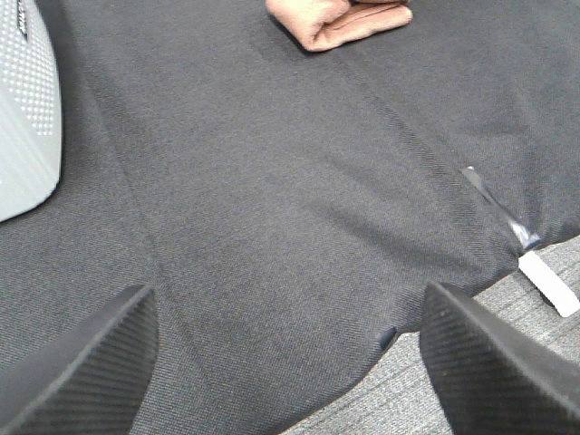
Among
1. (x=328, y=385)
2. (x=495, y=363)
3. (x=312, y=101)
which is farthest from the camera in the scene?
(x=312, y=101)

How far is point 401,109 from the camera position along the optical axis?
48.8 centimetres

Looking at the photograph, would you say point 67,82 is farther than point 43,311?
Yes

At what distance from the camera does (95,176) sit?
447 millimetres

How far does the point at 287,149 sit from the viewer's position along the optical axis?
461 mm

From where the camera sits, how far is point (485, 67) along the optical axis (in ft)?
1.720

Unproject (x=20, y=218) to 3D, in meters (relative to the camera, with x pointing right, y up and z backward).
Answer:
(-0.250, -0.020, -0.421)

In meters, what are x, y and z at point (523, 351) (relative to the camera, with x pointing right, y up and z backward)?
(0.044, -0.029, -0.084)

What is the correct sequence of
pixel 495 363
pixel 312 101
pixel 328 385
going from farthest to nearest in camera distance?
1. pixel 312 101
2. pixel 328 385
3. pixel 495 363

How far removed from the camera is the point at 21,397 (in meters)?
0.068

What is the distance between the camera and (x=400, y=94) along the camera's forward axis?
50.2 cm

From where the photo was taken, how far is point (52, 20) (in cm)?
60.2

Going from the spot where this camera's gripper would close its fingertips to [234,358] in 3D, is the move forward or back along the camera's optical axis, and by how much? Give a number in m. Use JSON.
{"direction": "forward", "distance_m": 0.221}

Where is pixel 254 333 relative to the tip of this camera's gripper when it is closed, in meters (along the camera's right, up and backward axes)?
(-0.027, -0.075, -0.232)

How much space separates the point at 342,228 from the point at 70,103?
340 millimetres

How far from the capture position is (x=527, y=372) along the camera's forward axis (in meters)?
0.076

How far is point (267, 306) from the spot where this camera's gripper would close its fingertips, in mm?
251

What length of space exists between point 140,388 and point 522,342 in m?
0.085

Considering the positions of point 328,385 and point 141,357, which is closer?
point 141,357

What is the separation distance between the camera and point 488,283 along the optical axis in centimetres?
37.6

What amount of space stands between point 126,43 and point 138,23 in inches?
1.70

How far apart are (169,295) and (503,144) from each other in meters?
0.352

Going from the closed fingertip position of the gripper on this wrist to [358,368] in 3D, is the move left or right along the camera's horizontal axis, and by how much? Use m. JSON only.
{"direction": "right", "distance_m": 0.052}

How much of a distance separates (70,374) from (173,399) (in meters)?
0.281

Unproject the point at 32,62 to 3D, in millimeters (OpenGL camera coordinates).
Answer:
(-241, 126, -424)

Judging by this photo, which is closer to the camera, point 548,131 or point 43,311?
point 43,311

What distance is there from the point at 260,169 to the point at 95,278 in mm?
178
